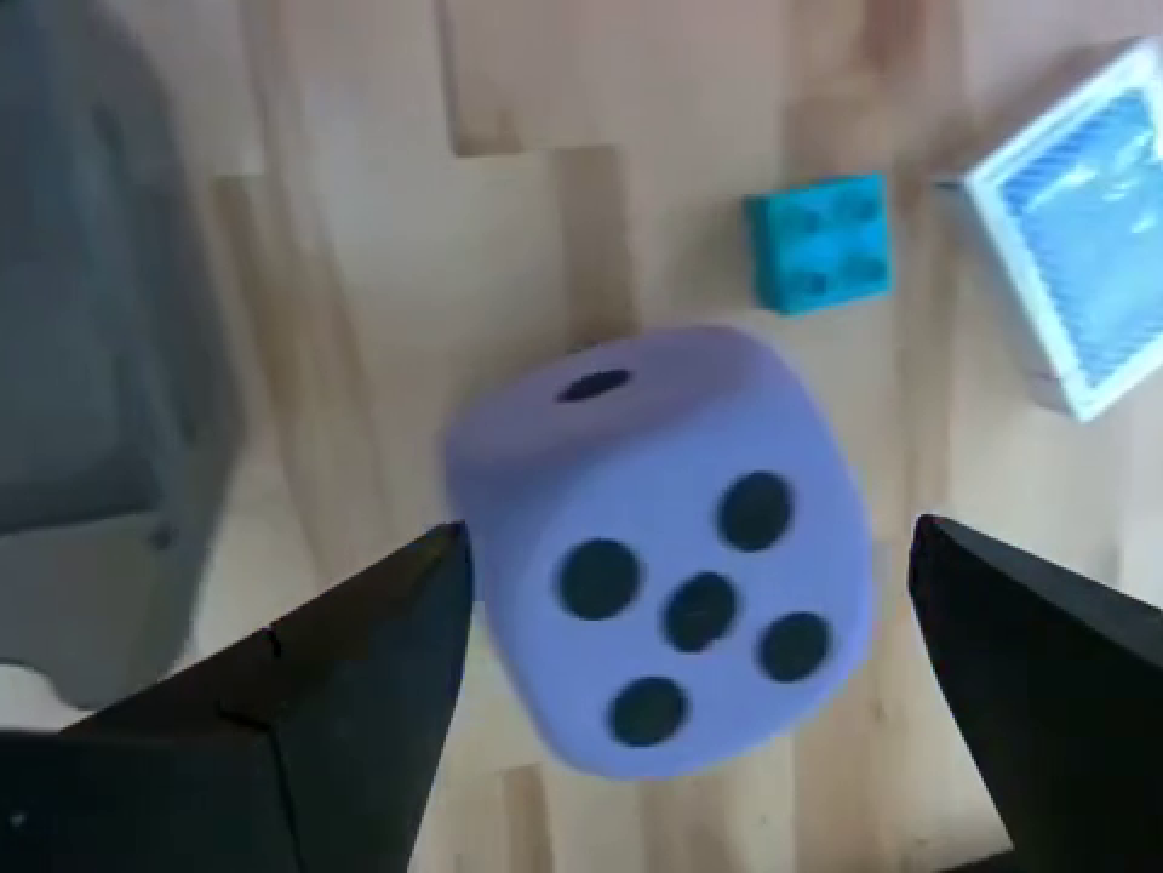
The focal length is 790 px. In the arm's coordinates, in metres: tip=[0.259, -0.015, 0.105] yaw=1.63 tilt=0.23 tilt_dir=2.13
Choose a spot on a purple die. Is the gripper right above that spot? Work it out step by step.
Purple die: at (657, 500)
Where the gripper would land: (651, 475)
Offset right in the picture ≈ 0.002 m
Offset up in the picture ≈ -0.004 m
Picture right, in the arm's axes = (cos(yaw), sin(yaw)) = (cos(1.63), sin(1.63)) = (-0.059, 0.998)
Picture up, in the arm's axes = (-sin(yaw), cos(yaw)) = (-0.998, -0.059)
Move = offset right * picture right + offset up * picture up = 0.002 * (-0.059, 0.998) + (-0.004) * (-0.998, -0.059) = (0.004, 0.002) m
Goal = tip + move = (0.259, -0.015) + (0.004, 0.002) = (0.263, -0.013) m
Distance to move = sqrt(0.004^2 + 0.002^2) = 0.004 m
Lined up (within 0.02 m)? 0.004 < 0.02, so yes
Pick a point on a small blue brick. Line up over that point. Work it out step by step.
Small blue brick: at (820, 221)
Where the gripper would land: (651, 475)
Offset right in the picture ≈ 0.058 m
Offset up in the picture ≈ 0.047 m
Picture right, in the arm's axes = (cos(yaw), sin(yaw)) = (cos(1.63), sin(1.63)) = (-0.059, 0.998)
Picture up, in the arm's axes = (-sin(yaw), cos(yaw)) = (-0.998, -0.059)
Move = offset right * picture right + offset up * picture up = 0.058 * (-0.059, 0.998) + 0.047 * (-0.998, -0.059) = (-0.050, 0.055) m
Goal = tip + move = (0.259, -0.015) + (-0.050, 0.055) = (0.209, 0.040) m
Distance to move = sqrt((-0.050)^2 + 0.055^2) = 0.074 m
Already lined up (within 0.02 m)? 0.074 >= 0.02, so no
